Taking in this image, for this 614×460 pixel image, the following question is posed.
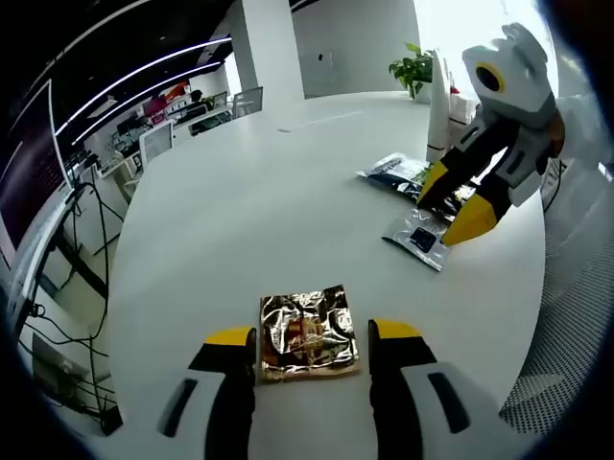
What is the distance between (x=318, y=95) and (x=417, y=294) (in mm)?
3690

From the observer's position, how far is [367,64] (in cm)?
201.8

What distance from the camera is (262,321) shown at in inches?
5.20

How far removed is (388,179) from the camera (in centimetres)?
23.8

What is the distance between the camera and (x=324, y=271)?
0.16 meters

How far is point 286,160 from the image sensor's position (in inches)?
12.94

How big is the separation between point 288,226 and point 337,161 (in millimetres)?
154

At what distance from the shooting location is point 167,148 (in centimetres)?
132.6

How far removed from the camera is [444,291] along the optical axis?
0.12 m

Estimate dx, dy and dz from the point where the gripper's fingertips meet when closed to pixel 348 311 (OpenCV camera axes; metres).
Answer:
(0.029, 0.006, 0.006)

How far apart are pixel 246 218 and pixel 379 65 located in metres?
2.94

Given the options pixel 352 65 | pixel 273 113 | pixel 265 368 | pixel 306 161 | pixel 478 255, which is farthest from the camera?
pixel 352 65

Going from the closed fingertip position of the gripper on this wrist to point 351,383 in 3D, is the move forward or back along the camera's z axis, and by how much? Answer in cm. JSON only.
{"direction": "back", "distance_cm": 3.0}

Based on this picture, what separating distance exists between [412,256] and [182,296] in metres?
0.21

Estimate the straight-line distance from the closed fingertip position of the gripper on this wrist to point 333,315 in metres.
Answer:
0.02

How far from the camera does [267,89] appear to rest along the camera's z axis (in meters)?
2.26

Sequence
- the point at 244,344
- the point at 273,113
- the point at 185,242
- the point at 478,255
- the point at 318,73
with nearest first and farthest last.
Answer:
the point at 244,344
the point at 478,255
the point at 185,242
the point at 273,113
the point at 318,73

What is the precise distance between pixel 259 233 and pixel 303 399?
0.515 ft

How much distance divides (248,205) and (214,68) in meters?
6.26

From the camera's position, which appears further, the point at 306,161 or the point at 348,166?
the point at 306,161

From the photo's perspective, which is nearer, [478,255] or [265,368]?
[265,368]

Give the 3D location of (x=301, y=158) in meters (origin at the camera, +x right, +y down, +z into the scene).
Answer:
(-0.015, -0.120, 0.325)

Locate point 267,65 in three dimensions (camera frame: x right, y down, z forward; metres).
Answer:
(-0.593, -2.248, 2.037)

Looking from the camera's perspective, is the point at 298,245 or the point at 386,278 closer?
the point at 386,278

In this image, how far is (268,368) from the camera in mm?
106

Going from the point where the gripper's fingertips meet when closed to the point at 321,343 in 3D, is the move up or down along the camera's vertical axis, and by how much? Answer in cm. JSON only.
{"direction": "down", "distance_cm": 2.3}

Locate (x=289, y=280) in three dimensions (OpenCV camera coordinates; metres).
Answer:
(-0.017, 0.040, 0.157)
